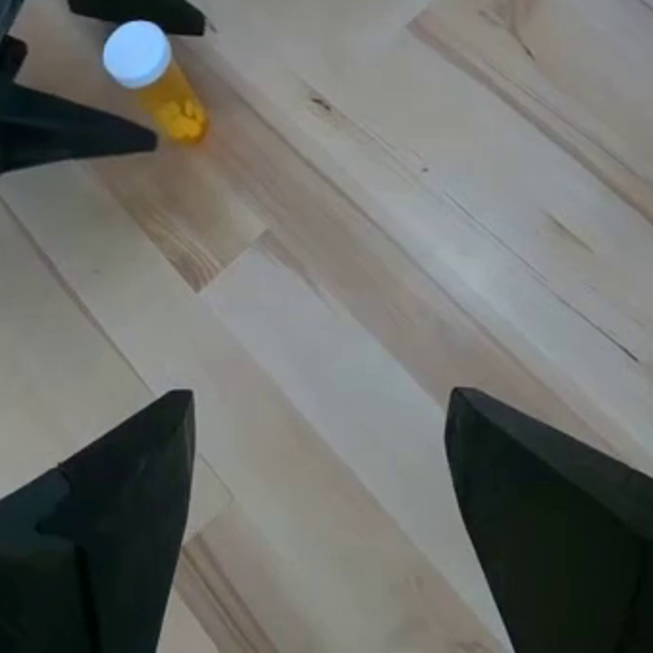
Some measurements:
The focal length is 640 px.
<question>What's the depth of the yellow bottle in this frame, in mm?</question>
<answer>258</answer>
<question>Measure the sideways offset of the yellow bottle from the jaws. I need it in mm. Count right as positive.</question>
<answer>-62</answer>
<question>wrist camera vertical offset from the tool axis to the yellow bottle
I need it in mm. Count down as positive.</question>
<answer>-58</answer>
